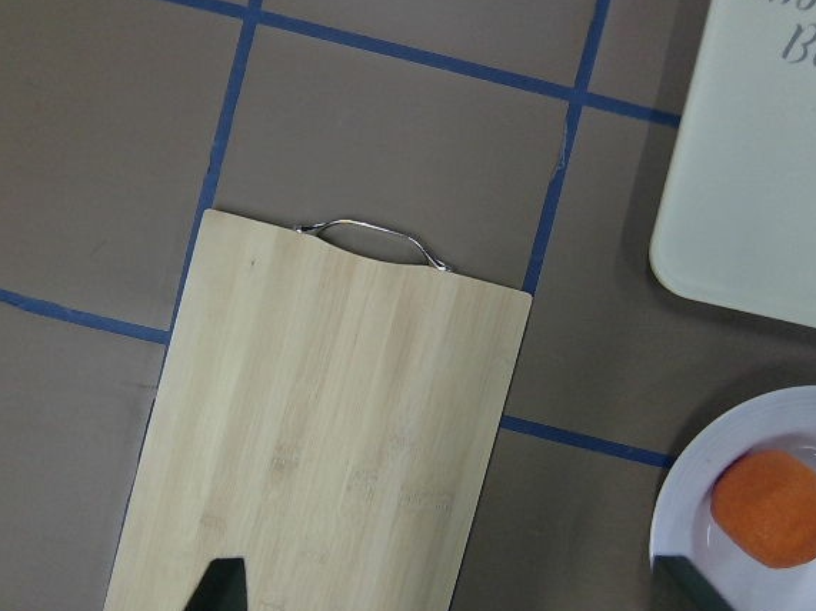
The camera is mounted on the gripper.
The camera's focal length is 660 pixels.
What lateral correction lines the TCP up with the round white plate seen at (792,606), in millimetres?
Right by 277 millimetres
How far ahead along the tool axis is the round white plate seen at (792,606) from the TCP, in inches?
11.9 inches
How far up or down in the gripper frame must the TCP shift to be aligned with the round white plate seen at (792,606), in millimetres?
Down by 173 millimetres
